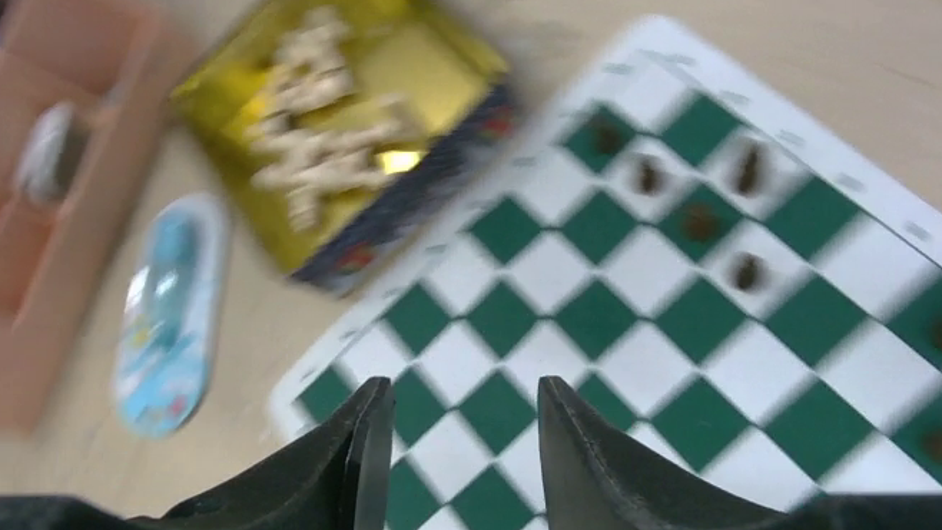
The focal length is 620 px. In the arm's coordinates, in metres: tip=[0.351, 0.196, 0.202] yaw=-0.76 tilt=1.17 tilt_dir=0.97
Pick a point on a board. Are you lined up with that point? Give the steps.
Board: at (790, 384)
Going straight down, the gripper lands at: (598, 434)
Error right in the image ≈ 0.093 m
Error up in the image ≈ 0.021 m
Image right, in the arm's axes = (cos(yaw), sin(yaw)) = (cos(-0.76), sin(-0.76)) = (0.725, -0.689)
Image up, in the arm's axes = (-sin(yaw), cos(yaw)) = (0.689, 0.725)
Move = error right × image right + error up × image up = 0.093 × (0.725, -0.689) + 0.021 × (0.689, 0.725) = (0.082, -0.049) m
Goal = tip + move = (0.351, 0.196) + (0.082, -0.049) = (0.433, 0.147) m
Distance to move = √(0.082² + (-0.049)²) = 0.096 m
Lined up (within 0.02 m)? 0.096 ≥ 0.02, so no
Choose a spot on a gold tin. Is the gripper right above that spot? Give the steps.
Gold tin: at (415, 55)
Going straight down, the gripper lands at: (598, 434)
Error right in the image ≈ -0.103 m
Error up in the image ≈ 0.245 m
Image right, in the arm's axes = (cos(yaw), sin(yaw)) = (cos(-0.76), sin(-0.76)) = (0.725, -0.689)
Image up, in the arm's axes = (-sin(yaw), cos(yaw)) = (0.689, 0.725)
Move = error right × image right + error up × image up = -0.103 × (0.725, -0.689) + 0.245 × (0.689, 0.725) = (0.094, 0.249) m
Goal = tip + move = (0.351, 0.196) + (0.094, 0.249) = (0.445, 0.445) m
Distance to move = √(0.094² + 0.249²) = 0.266 m
Lined up (within 0.02 m)? 0.266 ≥ 0.02, so no
